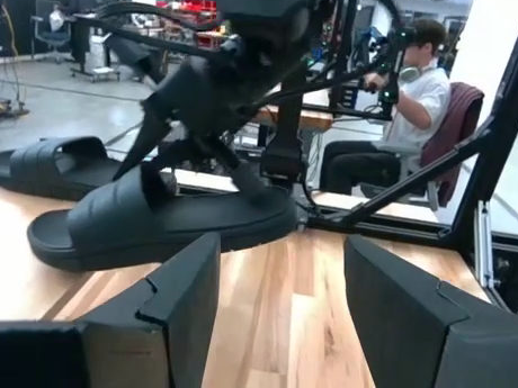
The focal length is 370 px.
(1) To line up sideways with the strap located at (33, 161), should the gripper move to the left or to the right?
Solution: left
(2) Gripper needs to line up with the black slide located at (61, 168). Right or left?
Solution: left
